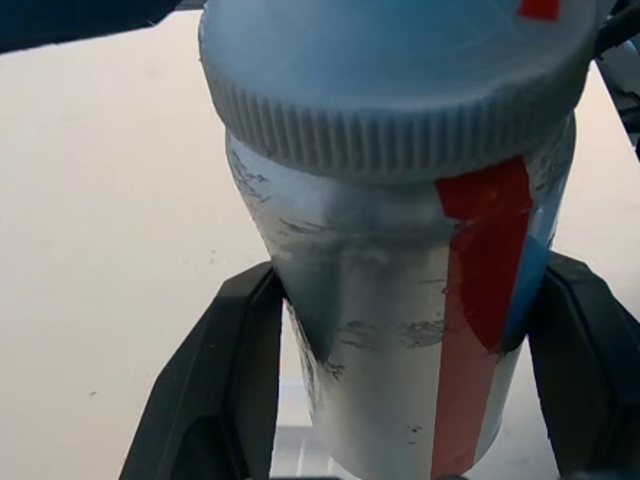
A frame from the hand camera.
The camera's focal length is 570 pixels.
I'd like the distance from the camera to the spot at (x=489, y=83). Use a full sentence.
Answer:
The distance between the camera and the spot at (x=489, y=83) comes out to 7 centimeters.
Does the spot at (x=239, y=96) appear closer to the camera than the bottle at pixel (x=382, y=339) in this picture?
Answer:
yes
What is the Euclidean distance between the spot at (x=90, y=6) and the bottle at pixel (x=382, y=339)? Use a full sentence.
Answer:
In the real scene, the spot at (x=90, y=6) and the bottle at pixel (x=382, y=339) are separated by 7 centimeters, point to point.
Depth estimate for the spot at (x=379, y=414), please. Use a full sentence.
Answer:
Looking through the camera, the spot at (x=379, y=414) is about 12 centimeters away.
Please tell me the depth of the spot at (x=90, y=6) as seen from the camera. Use a full sentence.
Answer:
The spot at (x=90, y=6) has a depth from the camera of 9 centimeters.
Depth of the spot at (x=320, y=214) from the viewer? Use a full sentence.
Answer:
The z-distance from the camera to the spot at (x=320, y=214) is 8 centimeters.
